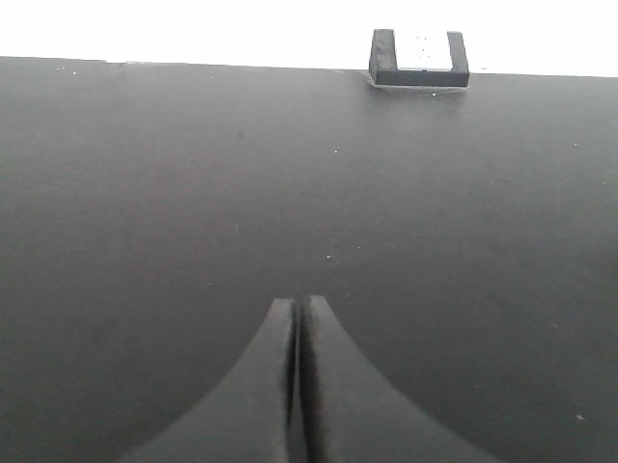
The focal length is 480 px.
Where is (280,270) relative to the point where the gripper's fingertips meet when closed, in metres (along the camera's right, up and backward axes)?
(-0.014, -0.015, -0.233)

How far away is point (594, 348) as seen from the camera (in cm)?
30.1

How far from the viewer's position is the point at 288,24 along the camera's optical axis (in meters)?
0.80

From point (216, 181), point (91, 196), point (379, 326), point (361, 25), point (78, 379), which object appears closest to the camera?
point (78, 379)

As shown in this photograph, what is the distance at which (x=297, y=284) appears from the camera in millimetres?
341

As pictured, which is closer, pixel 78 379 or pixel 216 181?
pixel 78 379

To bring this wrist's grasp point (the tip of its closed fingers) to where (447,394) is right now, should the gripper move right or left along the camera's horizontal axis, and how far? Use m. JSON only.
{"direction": "right", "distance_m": 0.083}

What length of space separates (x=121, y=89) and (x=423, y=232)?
49.7 centimetres

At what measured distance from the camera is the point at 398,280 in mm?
351

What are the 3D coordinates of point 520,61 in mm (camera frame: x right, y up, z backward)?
(386, 259, -834)

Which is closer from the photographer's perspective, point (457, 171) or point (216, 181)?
point (216, 181)

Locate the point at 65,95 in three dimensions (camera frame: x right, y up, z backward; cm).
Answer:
(-31.7, 15.5, -65.1)

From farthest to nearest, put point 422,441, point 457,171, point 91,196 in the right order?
point 457,171 → point 91,196 → point 422,441

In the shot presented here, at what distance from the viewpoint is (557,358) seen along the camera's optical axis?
29.3 centimetres

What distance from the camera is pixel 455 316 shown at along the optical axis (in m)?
0.32

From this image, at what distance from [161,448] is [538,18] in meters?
0.91

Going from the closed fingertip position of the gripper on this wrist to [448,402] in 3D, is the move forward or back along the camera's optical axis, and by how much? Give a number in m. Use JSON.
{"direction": "forward", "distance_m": 0.143}

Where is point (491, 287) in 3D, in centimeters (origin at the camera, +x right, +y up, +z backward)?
(14.0, -5.6, -34.7)

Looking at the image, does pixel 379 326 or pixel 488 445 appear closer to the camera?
pixel 488 445

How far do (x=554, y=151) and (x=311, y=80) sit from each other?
0.37m

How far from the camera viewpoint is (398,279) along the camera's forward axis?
13.81 inches

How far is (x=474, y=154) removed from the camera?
545mm

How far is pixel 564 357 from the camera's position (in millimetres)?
294

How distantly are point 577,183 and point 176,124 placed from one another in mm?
454

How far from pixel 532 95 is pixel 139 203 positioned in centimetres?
61.3

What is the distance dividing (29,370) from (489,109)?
631 millimetres

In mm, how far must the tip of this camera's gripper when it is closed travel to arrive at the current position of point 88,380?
194
